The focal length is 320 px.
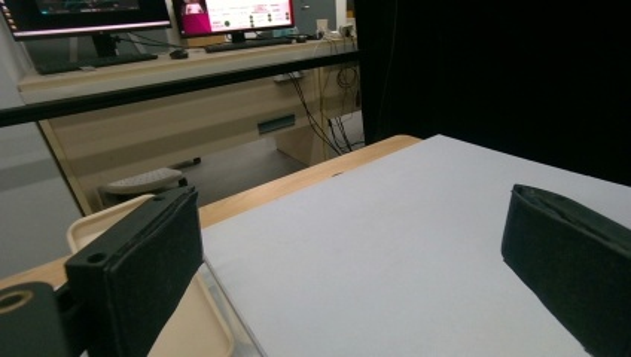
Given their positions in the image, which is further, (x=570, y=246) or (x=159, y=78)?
(x=159, y=78)

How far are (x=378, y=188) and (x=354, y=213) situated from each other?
0.270ft

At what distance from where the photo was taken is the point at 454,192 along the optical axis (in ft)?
1.59

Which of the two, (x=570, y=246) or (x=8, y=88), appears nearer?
(x=570, y=246)

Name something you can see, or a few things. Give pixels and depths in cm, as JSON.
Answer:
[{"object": "case", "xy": [186, 327], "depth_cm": 27.1}]

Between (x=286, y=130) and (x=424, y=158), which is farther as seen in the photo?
(x=286, y=130)

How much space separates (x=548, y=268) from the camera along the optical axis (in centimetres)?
7.1

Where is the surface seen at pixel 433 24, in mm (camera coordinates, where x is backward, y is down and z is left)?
(-1434, -688, -523)

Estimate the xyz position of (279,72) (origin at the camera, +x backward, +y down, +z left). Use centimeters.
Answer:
(-121.3, -39.9, 14.2)

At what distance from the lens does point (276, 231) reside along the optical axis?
0.43 m

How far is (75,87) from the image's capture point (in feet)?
3.65

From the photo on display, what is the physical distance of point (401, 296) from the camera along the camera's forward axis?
31.8 centimetres

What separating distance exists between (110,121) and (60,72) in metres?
0.28

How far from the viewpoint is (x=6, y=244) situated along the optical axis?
3.788 feet

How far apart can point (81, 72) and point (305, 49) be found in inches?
36.77

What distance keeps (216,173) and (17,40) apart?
1087 mm

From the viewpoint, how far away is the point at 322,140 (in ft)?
6.18

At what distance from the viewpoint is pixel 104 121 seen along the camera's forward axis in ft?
4.01
